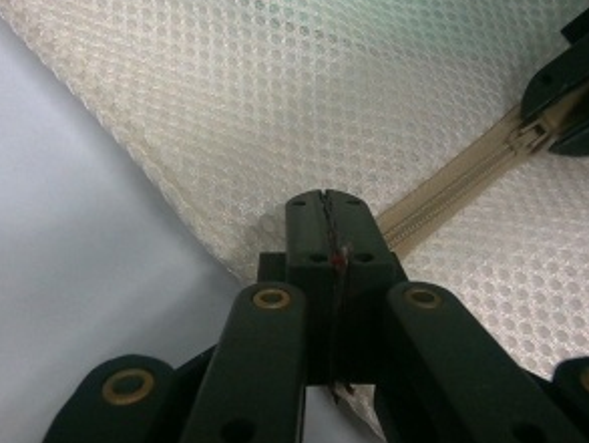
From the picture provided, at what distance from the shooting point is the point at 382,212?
0.347 feet

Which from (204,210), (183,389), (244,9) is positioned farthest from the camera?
(244,9)

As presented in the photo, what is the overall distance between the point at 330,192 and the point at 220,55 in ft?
0.201

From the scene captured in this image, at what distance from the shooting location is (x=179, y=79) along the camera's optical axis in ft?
0.411

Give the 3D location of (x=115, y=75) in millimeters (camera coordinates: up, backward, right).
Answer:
(41, -120, -50)

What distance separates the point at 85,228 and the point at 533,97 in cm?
12.5

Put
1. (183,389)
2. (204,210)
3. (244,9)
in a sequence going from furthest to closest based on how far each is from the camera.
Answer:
(244,9) → (204,210) → (183,389)

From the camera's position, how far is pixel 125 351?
10.2 cm

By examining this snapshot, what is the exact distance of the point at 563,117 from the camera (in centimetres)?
12.4

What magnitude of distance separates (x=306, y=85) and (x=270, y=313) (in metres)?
0.086

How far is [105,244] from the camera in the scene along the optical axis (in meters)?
0.109

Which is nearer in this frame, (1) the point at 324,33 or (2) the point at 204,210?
(2) the point at 204,210

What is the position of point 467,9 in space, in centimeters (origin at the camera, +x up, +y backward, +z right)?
(7.1, -14.7, 5.8)

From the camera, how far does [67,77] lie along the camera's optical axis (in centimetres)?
11.7

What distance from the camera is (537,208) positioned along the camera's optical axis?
128 mm

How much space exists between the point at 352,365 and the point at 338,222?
2.7cm

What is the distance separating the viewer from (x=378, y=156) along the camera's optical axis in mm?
126

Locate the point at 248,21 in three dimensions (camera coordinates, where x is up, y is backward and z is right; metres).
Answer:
(0.061, -0.133, -0.014)

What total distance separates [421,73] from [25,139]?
0.387 feet

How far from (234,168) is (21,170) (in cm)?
5.6

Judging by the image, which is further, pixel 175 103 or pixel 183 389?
pixel 175 103

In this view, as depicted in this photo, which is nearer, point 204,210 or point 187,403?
point 187,403

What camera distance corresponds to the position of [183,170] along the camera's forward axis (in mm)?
115
